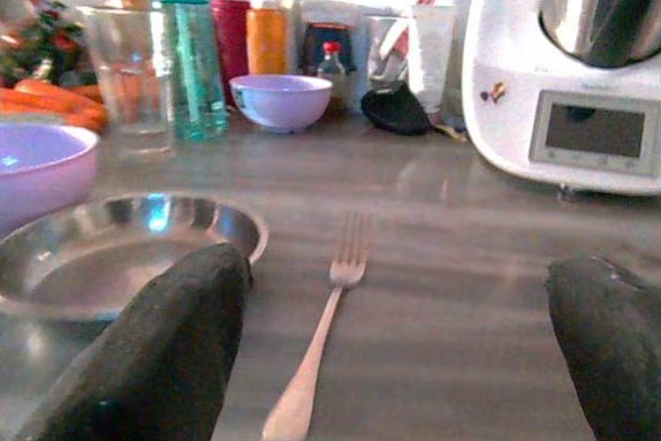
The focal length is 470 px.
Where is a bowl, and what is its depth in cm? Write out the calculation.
Position in the image: (285, 104)
Endpoints: (236, 103), (327, 103)
Size in pixels = 327 - 236 = 91 px
Real size ≈ 12.0 cm
Depth = focal length * real size / size in pixels = 470 * 12.0 / 91 = 62.0 cm
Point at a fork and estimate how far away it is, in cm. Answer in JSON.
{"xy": [288, 422], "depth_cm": 19.8}
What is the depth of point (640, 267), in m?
0.352
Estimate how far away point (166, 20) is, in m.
0.477
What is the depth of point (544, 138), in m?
0.473
